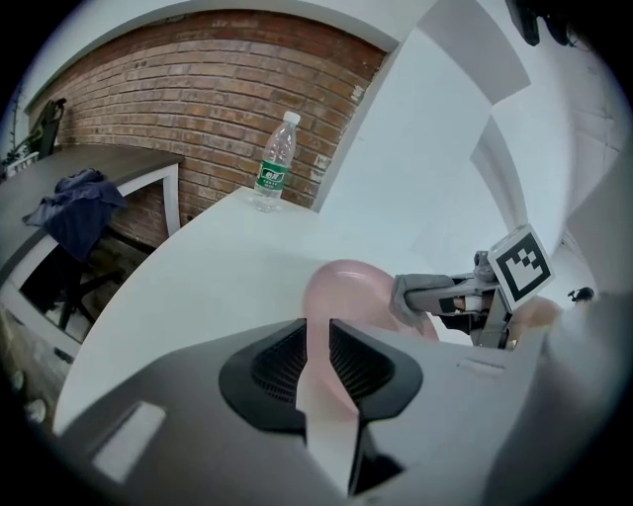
closest to cam between point (x=370, y=313) and point (x=251, y=161)?
Answer:
point (x=370, y=313)
closest to cam between point (x=331, y=176) and point (x=239, y=230)?
Answer:
point (x=239, y=230)
closest to cam between point (x=209, y=199) and point (x=250, y=118)?
Answer:
point (x=250, y=118)
Depth estimate for point (x=290, y=208), please. Measure in metres. Leave out the unit.
Answer:
0.420
